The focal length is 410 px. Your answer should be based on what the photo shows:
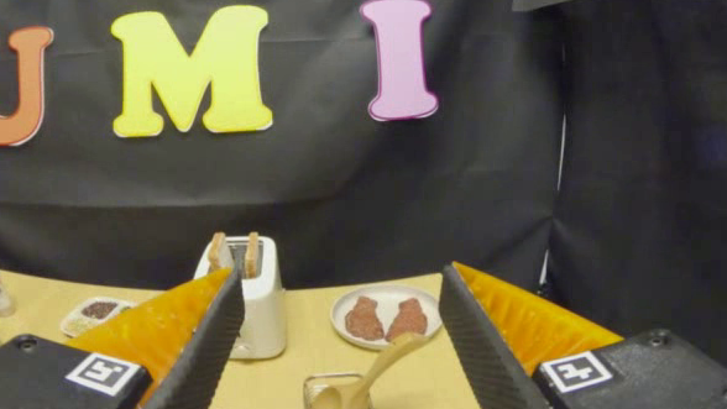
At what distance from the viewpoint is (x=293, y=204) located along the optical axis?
0.863 meters

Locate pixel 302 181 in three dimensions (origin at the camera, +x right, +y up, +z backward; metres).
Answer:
(-0.132, 0.056, -0.854)

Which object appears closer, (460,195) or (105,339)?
(105,339)

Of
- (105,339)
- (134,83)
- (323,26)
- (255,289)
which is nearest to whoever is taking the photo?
(105,339)

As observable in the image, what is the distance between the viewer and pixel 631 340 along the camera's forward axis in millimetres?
80

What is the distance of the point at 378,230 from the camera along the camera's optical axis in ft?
3.074

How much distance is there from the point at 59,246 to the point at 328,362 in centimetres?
68.5

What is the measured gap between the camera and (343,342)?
62.8 centimetres

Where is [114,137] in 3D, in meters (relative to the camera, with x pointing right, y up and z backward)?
(-0.533, 0.137, -0.725)

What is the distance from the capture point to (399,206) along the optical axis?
3.066 feet

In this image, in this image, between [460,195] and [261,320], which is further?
[460,195]

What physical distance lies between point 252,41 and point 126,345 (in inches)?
32.17

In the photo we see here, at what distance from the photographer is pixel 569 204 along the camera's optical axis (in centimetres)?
98.6

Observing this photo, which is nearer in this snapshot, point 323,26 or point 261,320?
point 261,320

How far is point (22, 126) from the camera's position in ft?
2.097

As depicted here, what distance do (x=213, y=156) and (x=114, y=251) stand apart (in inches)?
14.00

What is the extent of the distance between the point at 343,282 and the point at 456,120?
517 millimetres

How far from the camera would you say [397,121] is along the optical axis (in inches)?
34.54

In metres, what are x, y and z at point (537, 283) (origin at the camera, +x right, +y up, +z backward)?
(0.530, -0.300, -1.136)

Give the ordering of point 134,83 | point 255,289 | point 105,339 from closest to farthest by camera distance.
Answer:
point 105,339 → point 255,289 → point 134,83

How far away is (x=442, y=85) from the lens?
0.884m

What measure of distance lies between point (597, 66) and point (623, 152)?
0.253 metres

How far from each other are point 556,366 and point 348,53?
2.757ft
